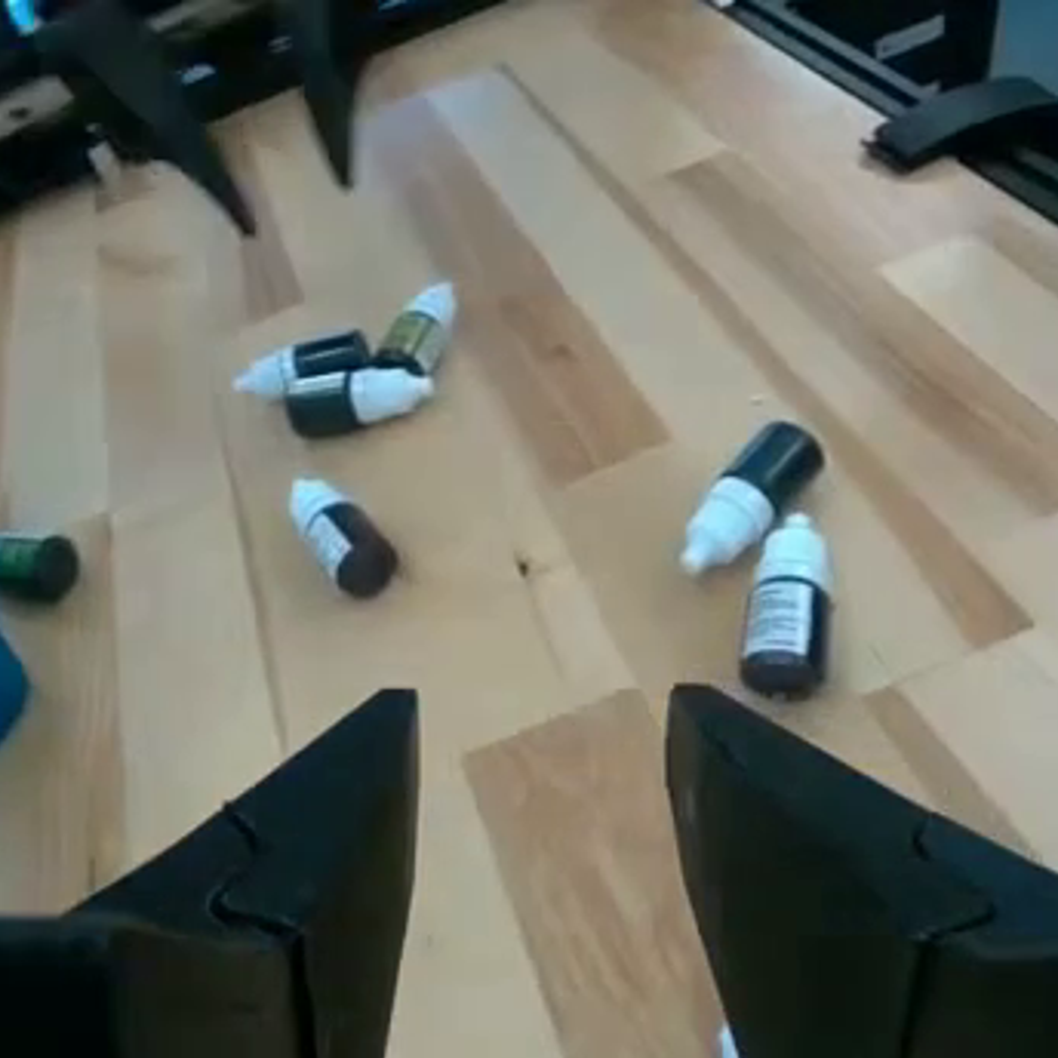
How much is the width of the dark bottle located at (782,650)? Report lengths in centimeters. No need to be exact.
Roughly 2 cm

